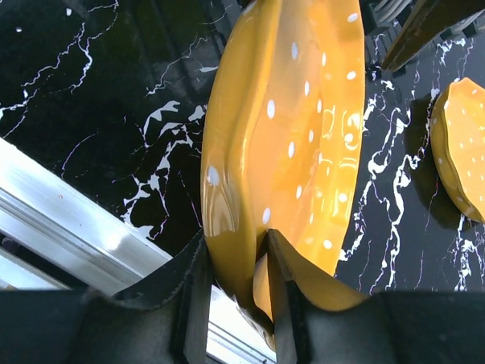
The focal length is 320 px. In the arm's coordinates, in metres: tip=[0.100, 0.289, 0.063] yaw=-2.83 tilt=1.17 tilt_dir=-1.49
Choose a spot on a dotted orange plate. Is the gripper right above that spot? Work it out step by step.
Dotted orange plate: at (282, 138)
Where the gripper would land: (196, 247)
Error right in the image: about 0.018 m
Error up in the image: about 0.049 m
Image right, in the arm's axes = (cos(yaw), sin(yaw)) = (cos(-2.83), sin(-2.83)) = (-0.952, -0.307)
Image up, in the arm's axes = (-sin(yaw), cos(yaw)) = (0.307, -0.952)
Move = error right * image right + error up * image up = 0.018 * (-0.952, -0.307) + 0.049 * (0.307, -0.952) = (-0.002, -0.052) m
Target = tip + move = (0.100, 0.289) + (-0.002, -0.052) = (0.098, 0.237) m
Distance to move = sqrt((-0.002)^2 + (-0.052)^2) = 0.052 m
Lined up (within 0.02 m)? 0.052 >= 0.02, so no
